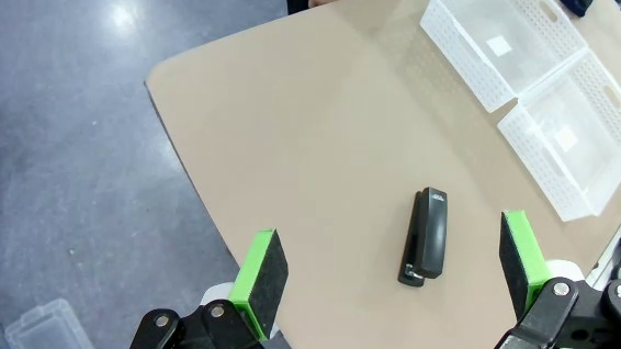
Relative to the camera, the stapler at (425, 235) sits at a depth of 43cm.
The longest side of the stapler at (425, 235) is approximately 12cm.
